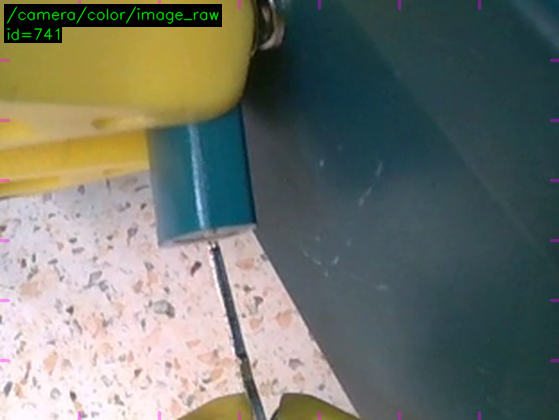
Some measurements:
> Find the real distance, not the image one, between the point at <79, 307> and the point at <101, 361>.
Approximately 1.5 cm.
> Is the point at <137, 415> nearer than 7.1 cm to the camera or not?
No
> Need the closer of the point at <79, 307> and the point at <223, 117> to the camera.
That's the point at <223, 117>.
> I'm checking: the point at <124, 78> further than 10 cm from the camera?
No
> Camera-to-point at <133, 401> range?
The camera is 15.9 cm from the point at <133, 401>.
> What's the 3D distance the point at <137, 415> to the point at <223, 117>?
9.6 cm
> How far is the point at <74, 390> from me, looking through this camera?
16.3 cm from the camera.
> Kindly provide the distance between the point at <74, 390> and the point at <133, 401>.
roughly 1.5 cm
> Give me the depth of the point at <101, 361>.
Close to 16.4 cm.
